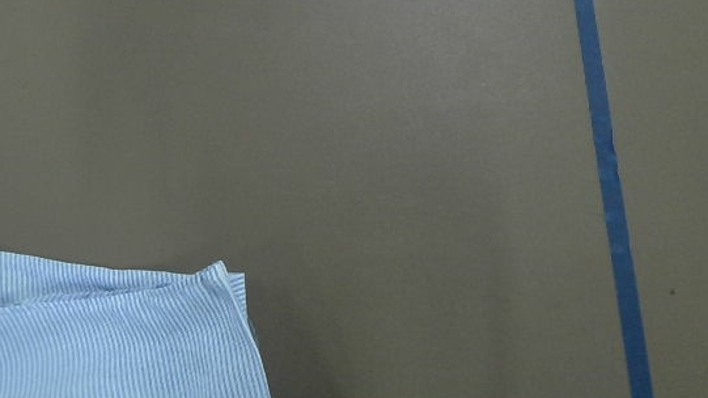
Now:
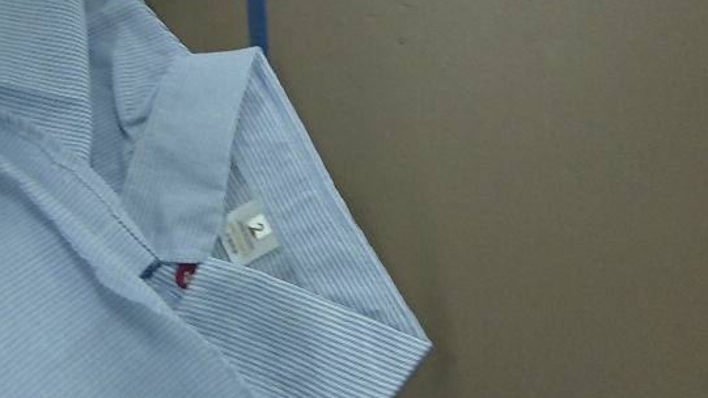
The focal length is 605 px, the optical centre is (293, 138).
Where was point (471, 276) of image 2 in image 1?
out of view
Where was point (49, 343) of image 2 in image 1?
out of view
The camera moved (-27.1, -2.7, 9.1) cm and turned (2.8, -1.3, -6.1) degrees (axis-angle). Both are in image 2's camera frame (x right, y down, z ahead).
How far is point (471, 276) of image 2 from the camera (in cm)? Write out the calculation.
Same point in image 1: out of view, so can't triangulate
Estimated depth ≈ 26.0 cm
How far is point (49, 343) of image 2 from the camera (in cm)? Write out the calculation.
Same point in image 1: out of view, so can't triangulate
Estimated depth ≈ 26.5 cm
